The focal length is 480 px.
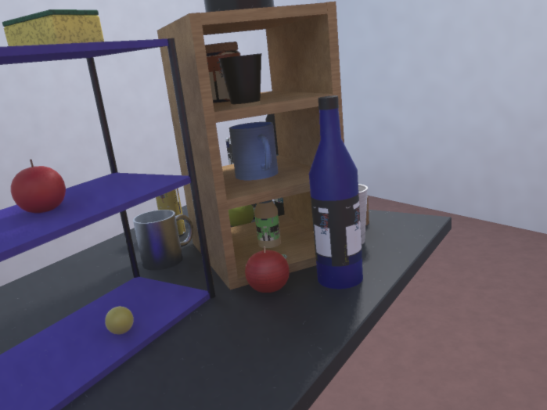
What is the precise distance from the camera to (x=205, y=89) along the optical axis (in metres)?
0.72

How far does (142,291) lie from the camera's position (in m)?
0.82

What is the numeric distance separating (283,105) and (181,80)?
0.598 ft

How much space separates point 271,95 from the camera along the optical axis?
904 millimetres

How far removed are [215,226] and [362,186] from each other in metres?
0.31

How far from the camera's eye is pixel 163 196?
105.6 cm

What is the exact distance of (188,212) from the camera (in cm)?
100.8

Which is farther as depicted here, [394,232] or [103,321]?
[394,232]

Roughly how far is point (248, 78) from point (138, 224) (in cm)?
34.3

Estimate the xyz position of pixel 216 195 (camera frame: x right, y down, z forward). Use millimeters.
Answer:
(-91, -16, 762)

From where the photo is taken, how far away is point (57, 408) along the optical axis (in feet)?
1.82

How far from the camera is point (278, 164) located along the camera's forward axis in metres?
0.98

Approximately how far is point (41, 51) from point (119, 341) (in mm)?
394

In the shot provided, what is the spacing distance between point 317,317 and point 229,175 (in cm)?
35.6

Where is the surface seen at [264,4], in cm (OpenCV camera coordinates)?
(-1.5, -31.8, 76.7)

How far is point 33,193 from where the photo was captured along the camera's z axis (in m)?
0.59

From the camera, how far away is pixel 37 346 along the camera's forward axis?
682 millimetres

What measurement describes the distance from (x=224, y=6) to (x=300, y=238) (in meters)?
0.45

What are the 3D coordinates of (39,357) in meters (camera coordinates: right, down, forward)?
(-0.325, 0.212, 0.654)
